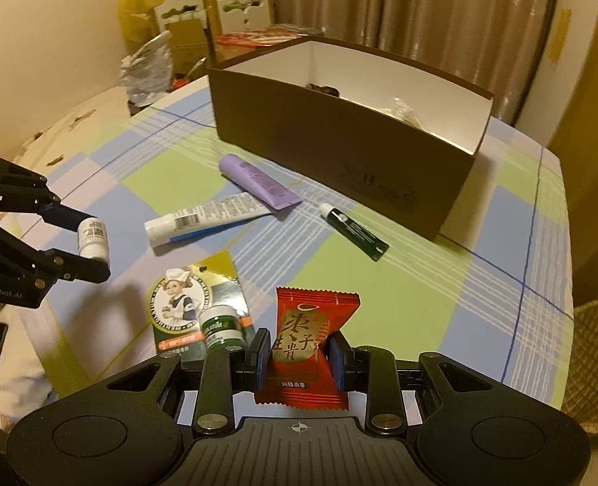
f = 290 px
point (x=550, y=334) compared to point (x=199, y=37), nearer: Point (x=550, y=334)
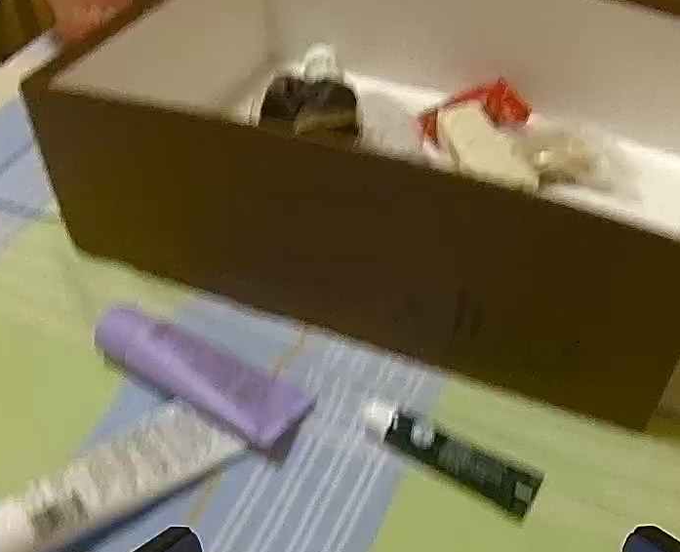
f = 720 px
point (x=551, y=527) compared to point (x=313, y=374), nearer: Point (x=551, y=527)
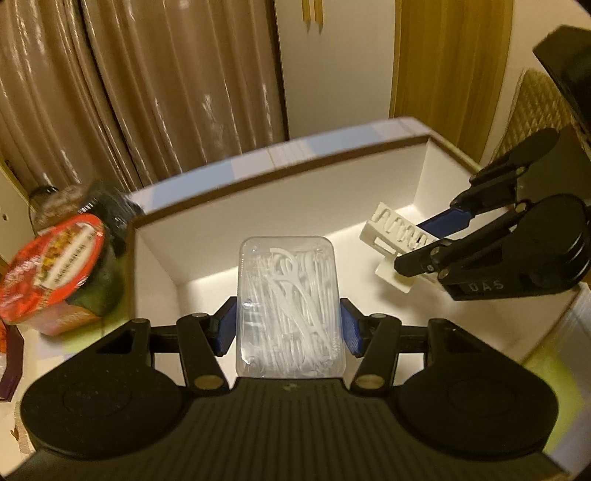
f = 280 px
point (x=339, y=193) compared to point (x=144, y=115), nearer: Point (x=339, y=193)
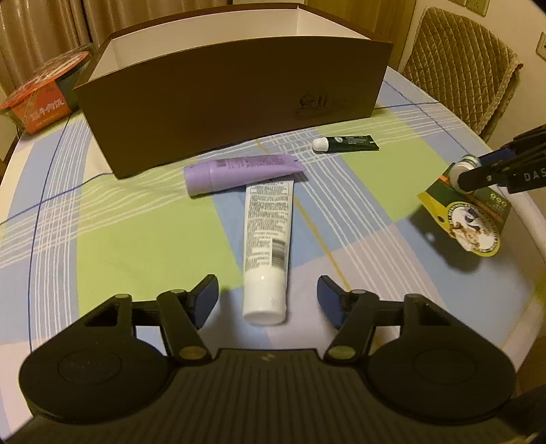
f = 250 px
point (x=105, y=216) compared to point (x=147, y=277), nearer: Point (x=147, y=277)
